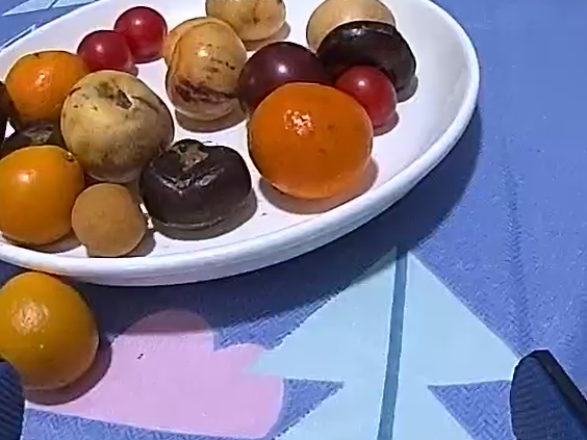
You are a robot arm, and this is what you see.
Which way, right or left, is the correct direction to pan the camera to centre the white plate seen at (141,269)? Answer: left
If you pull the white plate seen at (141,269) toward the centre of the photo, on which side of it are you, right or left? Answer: right
